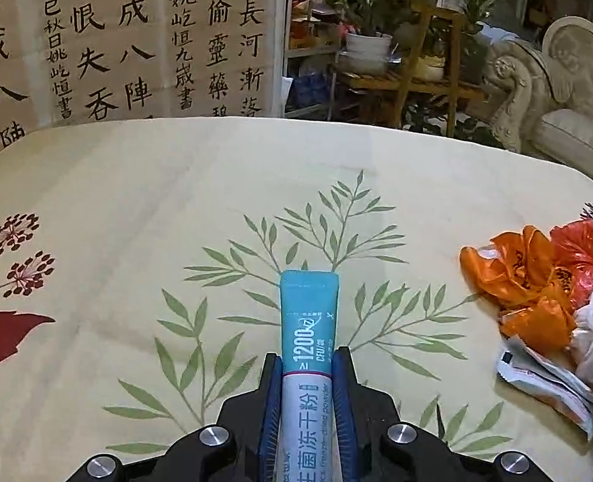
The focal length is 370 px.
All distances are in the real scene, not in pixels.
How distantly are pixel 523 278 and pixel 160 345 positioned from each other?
0.654 ft

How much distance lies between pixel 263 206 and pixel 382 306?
113 mm

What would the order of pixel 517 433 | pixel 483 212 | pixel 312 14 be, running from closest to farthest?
pixel 517 433
pixel 483 212
pixel 312 14

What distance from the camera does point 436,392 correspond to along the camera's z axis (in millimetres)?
153

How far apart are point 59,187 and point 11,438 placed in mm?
230

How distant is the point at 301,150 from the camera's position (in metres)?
0.335

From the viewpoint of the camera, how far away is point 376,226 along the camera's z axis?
0.249m

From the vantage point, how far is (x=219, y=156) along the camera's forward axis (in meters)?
0.319

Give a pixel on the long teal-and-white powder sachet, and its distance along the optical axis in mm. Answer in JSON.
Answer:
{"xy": [307, 349], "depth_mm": 121}

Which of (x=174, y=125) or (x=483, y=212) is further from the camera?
(x=174, y=125)

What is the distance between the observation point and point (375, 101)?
1.266 m

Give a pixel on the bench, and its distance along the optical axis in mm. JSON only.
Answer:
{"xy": [119, 204], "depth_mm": 259}

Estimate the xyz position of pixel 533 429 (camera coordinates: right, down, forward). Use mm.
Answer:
(114, 88, 134)

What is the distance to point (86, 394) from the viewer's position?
0.140 meters

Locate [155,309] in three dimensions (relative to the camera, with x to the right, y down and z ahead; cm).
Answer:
(-7.4, 3.5, 18.3)

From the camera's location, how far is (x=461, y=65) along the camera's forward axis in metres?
1.121

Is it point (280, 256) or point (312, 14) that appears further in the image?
point (312, 14)

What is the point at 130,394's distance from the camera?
14.4cm

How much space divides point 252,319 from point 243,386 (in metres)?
0.038
